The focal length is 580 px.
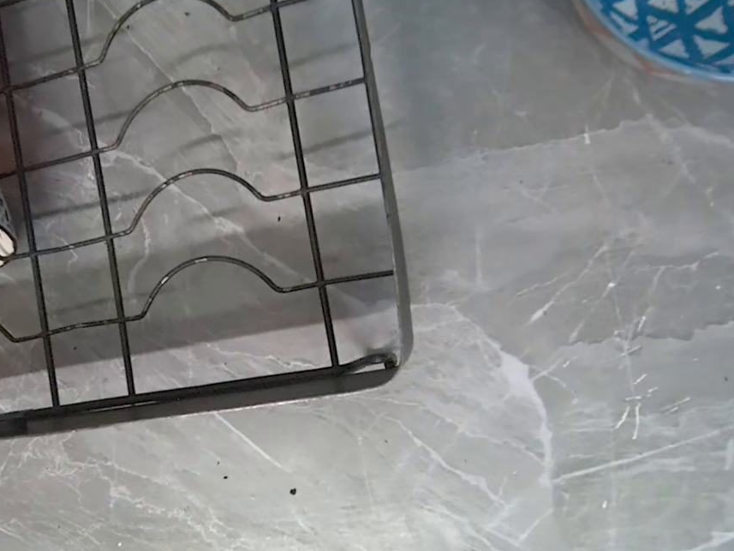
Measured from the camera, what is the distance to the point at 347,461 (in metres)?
0.251

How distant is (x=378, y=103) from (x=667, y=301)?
0.444 ft

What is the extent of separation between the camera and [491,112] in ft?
0.825

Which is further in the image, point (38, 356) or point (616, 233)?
point (38, 356)

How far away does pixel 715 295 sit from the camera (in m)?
0.240

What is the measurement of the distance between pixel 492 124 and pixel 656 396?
12.2 cm

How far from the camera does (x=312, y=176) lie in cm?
25.8

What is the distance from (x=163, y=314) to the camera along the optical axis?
263 mm

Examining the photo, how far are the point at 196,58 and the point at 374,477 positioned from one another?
195 mm

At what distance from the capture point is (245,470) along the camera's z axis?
256 millimetres

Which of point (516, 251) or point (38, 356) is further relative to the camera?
point (38, 356)

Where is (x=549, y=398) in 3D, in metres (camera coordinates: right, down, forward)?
(0.073, 0.048, 0.244)

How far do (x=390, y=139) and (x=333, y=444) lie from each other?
127 millimetres

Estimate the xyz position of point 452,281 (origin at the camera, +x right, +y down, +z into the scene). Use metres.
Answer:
(0.034, 0.003, 0.250)

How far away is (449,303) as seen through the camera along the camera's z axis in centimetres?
25.0

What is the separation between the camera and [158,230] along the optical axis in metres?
0.264

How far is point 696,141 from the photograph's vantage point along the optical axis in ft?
0.798

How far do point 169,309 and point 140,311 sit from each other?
0.015 m

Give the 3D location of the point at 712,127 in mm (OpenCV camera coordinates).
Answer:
(131, -52, 243)

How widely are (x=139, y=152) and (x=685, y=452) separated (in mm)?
263
